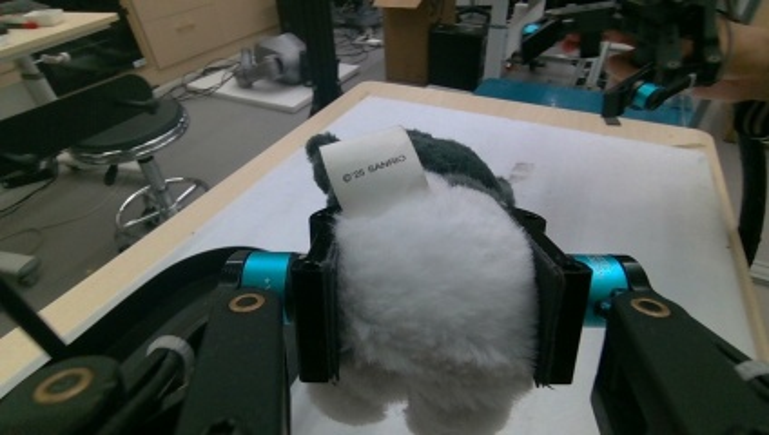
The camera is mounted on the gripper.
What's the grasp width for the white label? 2.2 centimeters
